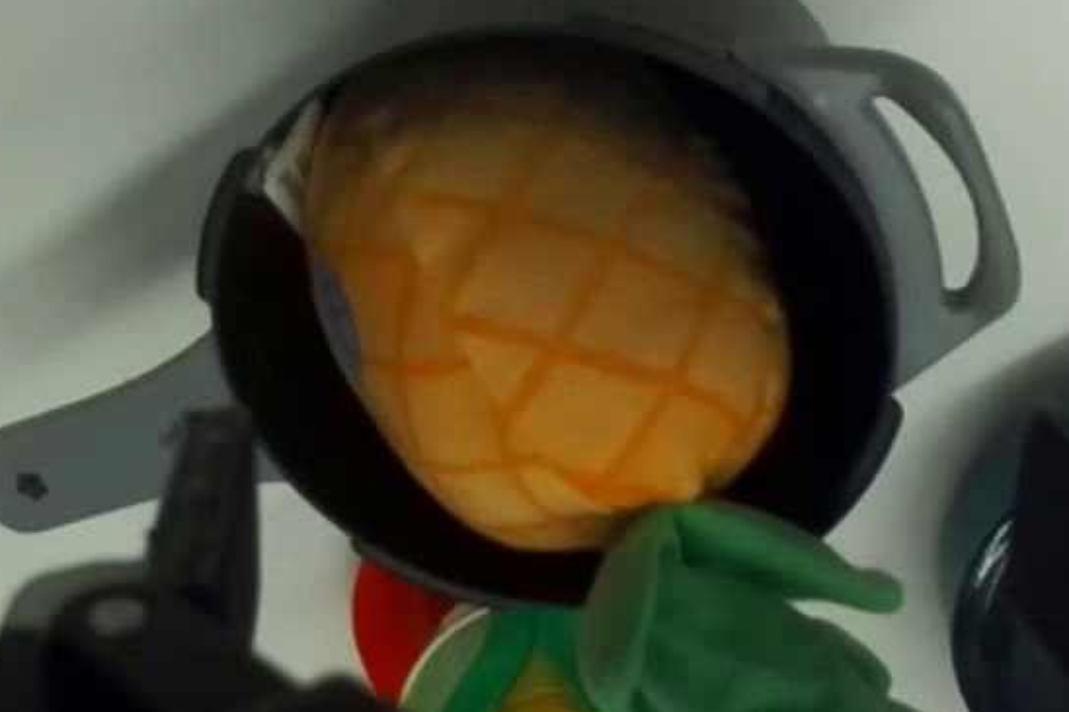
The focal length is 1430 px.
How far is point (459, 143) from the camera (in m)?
0.239
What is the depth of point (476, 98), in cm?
24.3
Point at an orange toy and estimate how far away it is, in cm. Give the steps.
Location: (549, 303)
Edges: (339, 356), (748, 222)
Span in pixels = sqrt((748 - 339)^2 + (356 - 222)^2) = 430 px
True span: about 7.4 cm
Distance = focal length * true span / span in pixels = 1430 * 7.4 / 430 = 24.6 cm
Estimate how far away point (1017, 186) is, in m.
0.297
